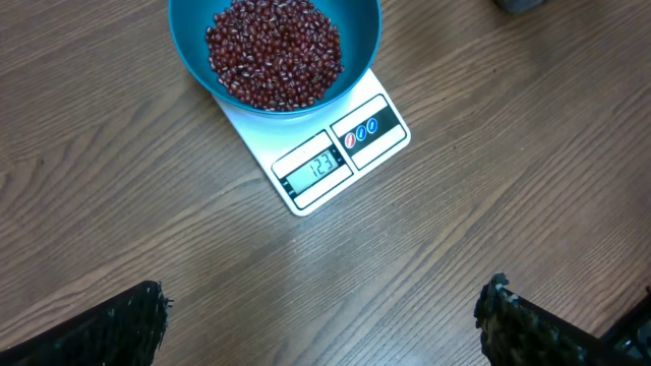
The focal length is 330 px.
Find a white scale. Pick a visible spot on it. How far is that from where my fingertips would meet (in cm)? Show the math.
Where the fingertips would meet: at (323, 300), depth ~ 9.5 cm
White scale: at (317, 148), depth ~ 33.4 cm
Ahead = object depth - fingertip depth = 33.4 - 9.5 = 23.9 cm
Right of the fingertips ~ -0.8 cm
Down from the fingertips ~ -6.9 cm
Total distance = sqrt(ahead**2 + right**2 + down**2) = sqrt(23.9**2 + (-0.8)**2 + (-6.9)**2) = 24.9 cm
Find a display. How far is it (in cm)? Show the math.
Location: (308, 174)
Opposite edges: (292, 185), (334, 157)
Size in pixels = sqrt((334 - 292)**2 + (185 - 157)**2) = 50 px
Real size ~ 5.1 cm
Distance = focal length * real size / size in pixels = 330 * 5.1 / 50 = 33.7 cm
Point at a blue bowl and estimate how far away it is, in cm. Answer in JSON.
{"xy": [188, 20], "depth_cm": 26.9}
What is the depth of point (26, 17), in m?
0.331
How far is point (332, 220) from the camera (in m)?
0.348
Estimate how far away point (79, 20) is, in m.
0.337
